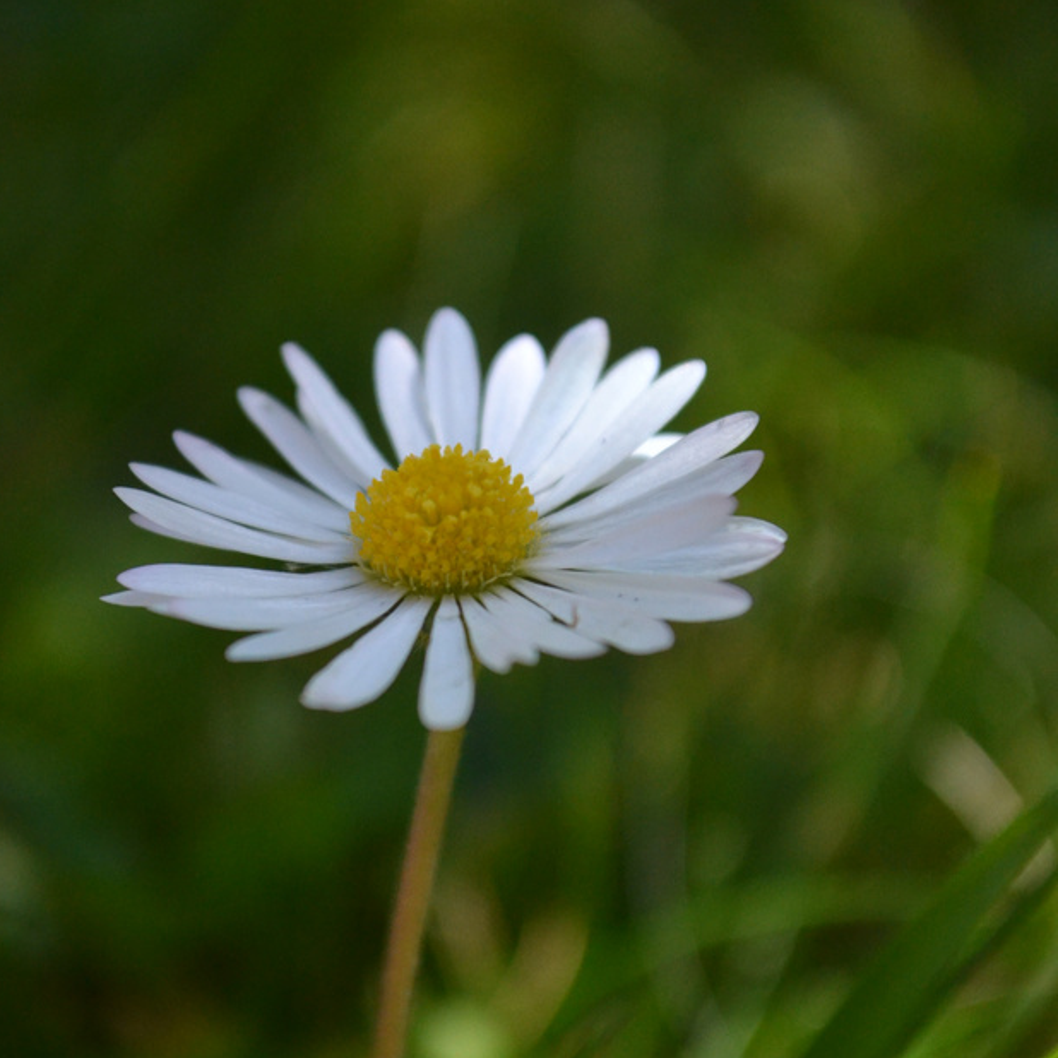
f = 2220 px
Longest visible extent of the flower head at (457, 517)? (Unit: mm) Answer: 24
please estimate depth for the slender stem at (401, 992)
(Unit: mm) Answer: 79
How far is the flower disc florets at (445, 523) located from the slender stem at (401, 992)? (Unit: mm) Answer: 17
